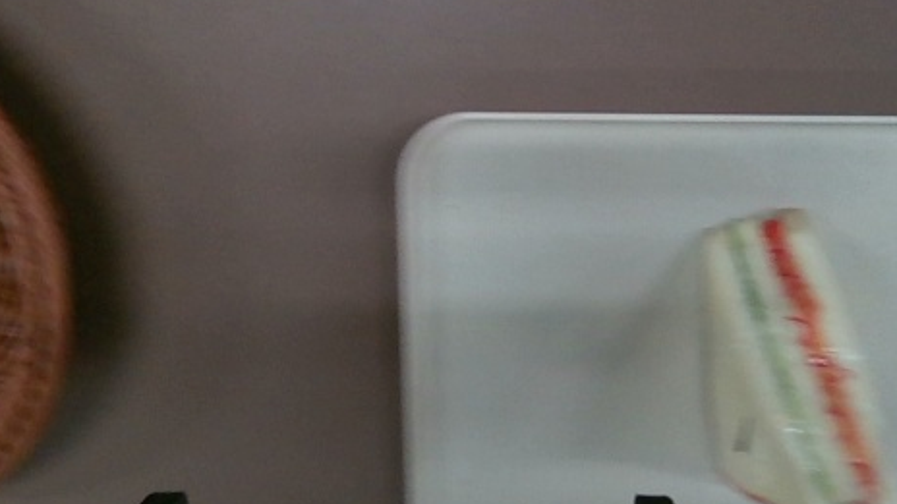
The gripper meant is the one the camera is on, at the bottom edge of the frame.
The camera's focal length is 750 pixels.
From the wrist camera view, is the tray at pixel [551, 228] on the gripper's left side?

nope

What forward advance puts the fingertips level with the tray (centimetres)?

approx. 22.2 cm

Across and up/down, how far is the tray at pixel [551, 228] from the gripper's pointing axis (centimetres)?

5.3 cm to the right and 3.3 cm up

